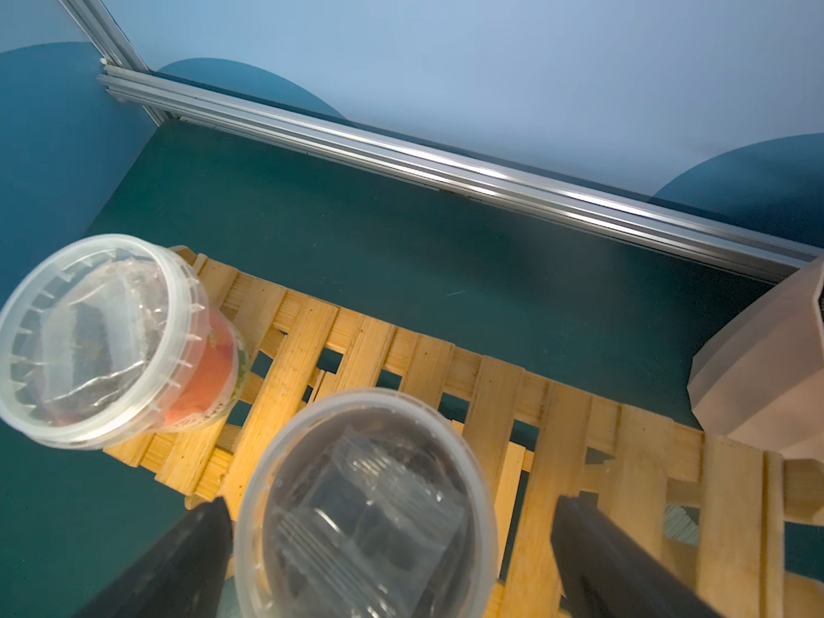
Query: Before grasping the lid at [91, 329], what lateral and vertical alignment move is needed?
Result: Jog 101mm to the left and 26mm up.
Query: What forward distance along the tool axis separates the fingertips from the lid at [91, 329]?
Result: Approximately 47mm.
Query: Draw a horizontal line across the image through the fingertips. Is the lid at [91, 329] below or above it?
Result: In the image, the lid at [91, 329] is above the fingertips.
